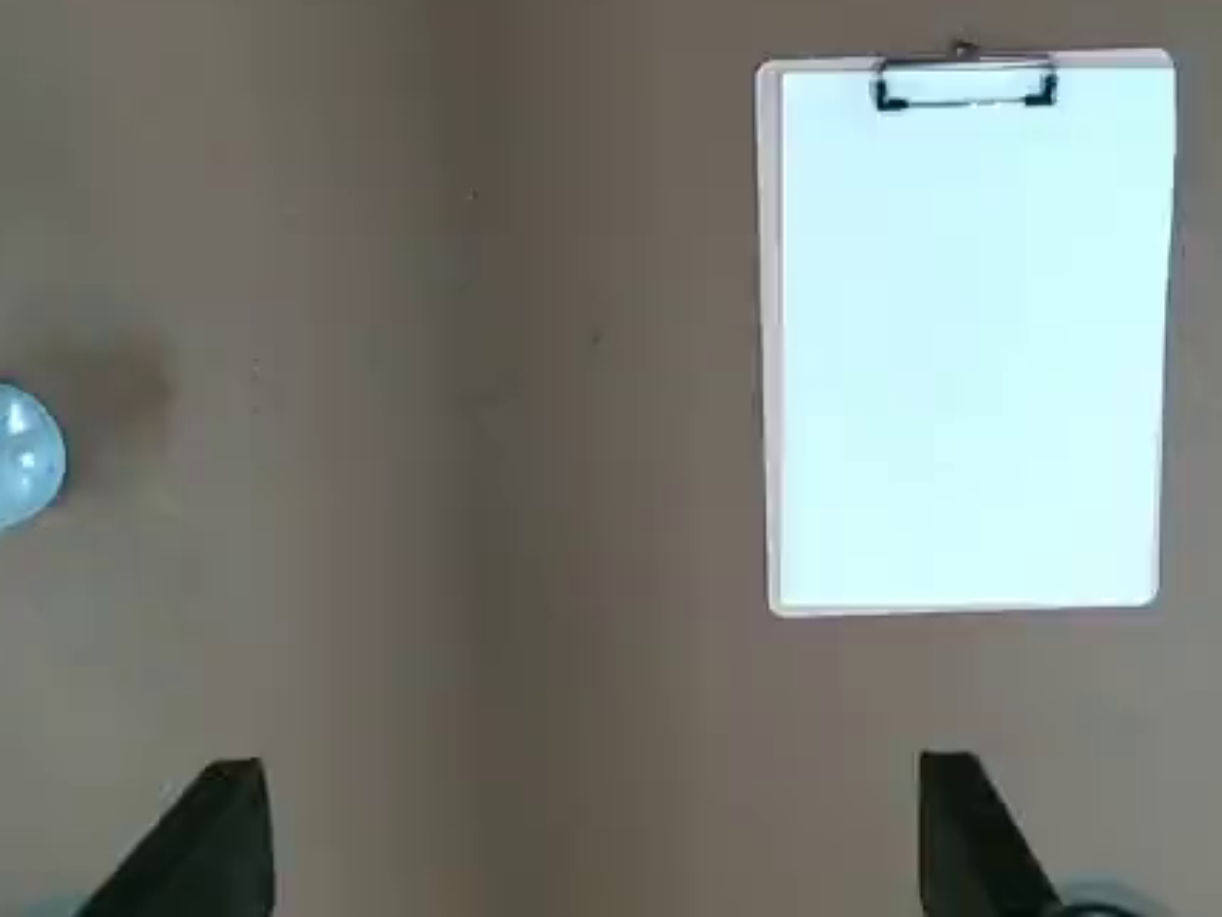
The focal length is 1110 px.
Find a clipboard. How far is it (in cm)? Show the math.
Pixel: (961, 200)
Edges: (967, 44), (967, 610)
Size in the image = 610 - 44 = 566 px
True size: about 31.4 cm
Distance from the camera = focal length * true size / size in the image = 1110 * 31.4 / 566 = 61.6 cm
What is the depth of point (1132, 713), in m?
0.637
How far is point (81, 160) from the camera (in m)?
0.601
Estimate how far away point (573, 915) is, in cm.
66.0
